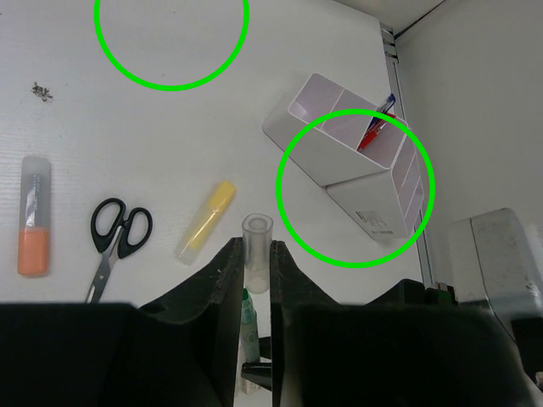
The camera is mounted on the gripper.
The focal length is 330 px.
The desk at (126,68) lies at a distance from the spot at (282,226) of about 0.29 m.
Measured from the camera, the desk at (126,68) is 0.40 m away.
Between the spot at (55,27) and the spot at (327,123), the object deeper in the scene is the spot at (327,123).
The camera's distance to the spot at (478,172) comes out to 0.67 m.
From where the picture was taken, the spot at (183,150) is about 0.43 m away.
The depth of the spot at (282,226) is 0.49 m.
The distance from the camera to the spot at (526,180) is 0.60 m.
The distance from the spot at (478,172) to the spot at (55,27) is 0.74 m.
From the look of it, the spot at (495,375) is 0.03 m from the camera.
